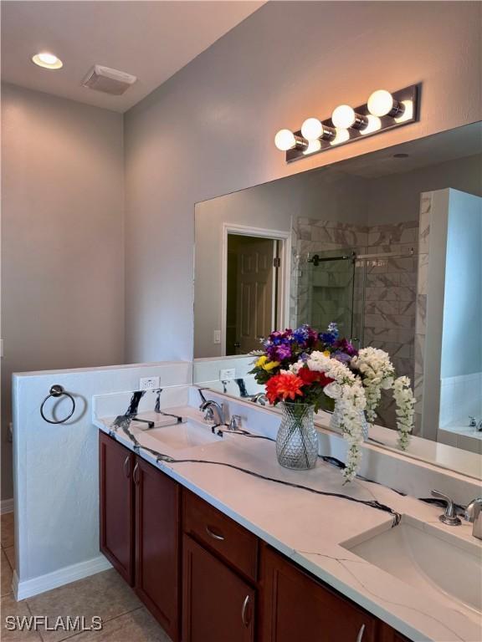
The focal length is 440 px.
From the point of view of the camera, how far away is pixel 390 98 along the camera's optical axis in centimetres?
145

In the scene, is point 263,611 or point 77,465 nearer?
point 263,611

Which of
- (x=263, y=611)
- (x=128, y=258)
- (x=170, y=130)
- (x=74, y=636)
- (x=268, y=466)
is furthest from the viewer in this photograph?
(x=128, y=258)

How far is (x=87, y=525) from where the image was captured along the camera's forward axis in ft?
7.86

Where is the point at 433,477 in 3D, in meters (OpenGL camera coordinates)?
(0.61, -0.49, -1.38)

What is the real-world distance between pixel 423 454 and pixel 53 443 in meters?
1.80

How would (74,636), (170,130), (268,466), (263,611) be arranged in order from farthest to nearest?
1. (170,130)
2. (74,636)
3. (268,466)
4. (263,611)

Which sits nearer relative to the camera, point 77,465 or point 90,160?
point 77,465

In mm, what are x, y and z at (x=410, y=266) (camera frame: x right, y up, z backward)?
(570, 184, -1474)

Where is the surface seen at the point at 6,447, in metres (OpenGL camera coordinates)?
(-1.61, -0.87, -3.00)

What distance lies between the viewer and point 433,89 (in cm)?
137

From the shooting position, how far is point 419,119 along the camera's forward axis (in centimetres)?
142

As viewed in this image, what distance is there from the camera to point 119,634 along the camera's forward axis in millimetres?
1996

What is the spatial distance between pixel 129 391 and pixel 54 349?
1.01 m

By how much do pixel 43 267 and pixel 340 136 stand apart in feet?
7.48

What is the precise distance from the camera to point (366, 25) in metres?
1.57

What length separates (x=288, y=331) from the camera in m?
1.81

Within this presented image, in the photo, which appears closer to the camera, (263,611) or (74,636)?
(263,611)

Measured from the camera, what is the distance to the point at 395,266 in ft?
4.98

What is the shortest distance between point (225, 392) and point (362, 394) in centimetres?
109

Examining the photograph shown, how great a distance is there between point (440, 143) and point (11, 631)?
8.76 ft

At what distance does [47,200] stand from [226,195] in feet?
4.89

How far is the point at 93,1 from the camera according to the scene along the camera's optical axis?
2.03 meters
